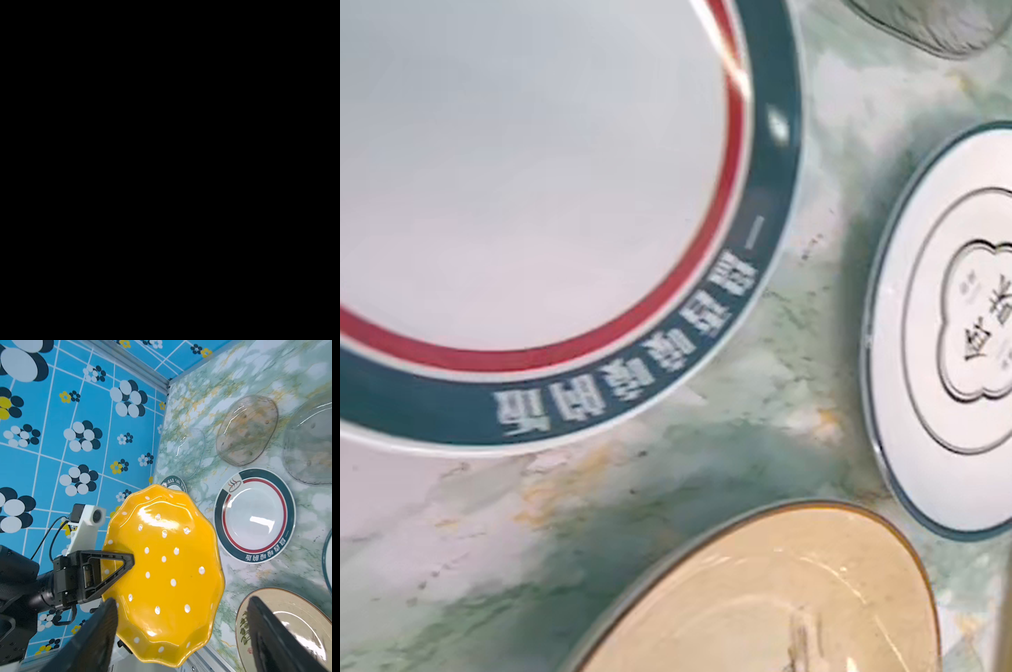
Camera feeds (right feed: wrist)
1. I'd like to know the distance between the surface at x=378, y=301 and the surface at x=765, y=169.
About 5 in
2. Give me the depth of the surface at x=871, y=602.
About 15 in
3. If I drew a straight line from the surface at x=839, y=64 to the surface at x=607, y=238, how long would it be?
About 5 in
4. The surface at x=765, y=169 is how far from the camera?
About 13 in
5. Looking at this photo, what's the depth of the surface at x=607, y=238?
About 13 in
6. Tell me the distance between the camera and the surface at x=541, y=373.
About 12 in
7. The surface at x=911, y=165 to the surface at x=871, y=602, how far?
About 7 in
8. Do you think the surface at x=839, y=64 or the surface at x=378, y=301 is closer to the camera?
The surface at x=378, y=301
